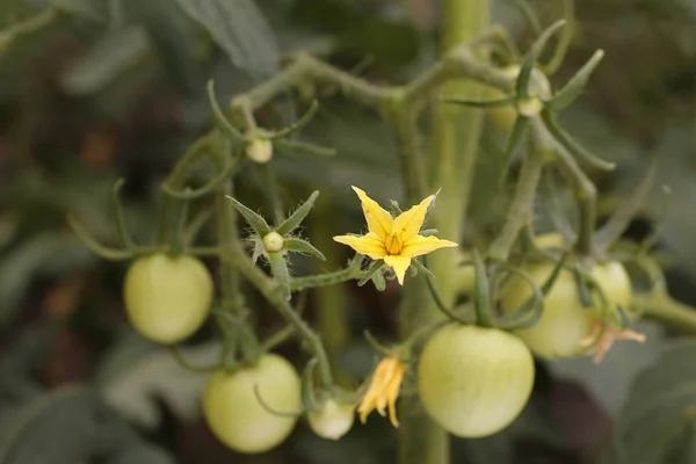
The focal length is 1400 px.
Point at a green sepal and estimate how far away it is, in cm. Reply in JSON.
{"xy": [534, 59], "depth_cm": 25.7}
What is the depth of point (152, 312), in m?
0.293
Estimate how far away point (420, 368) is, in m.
0.269
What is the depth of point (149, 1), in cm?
32.6
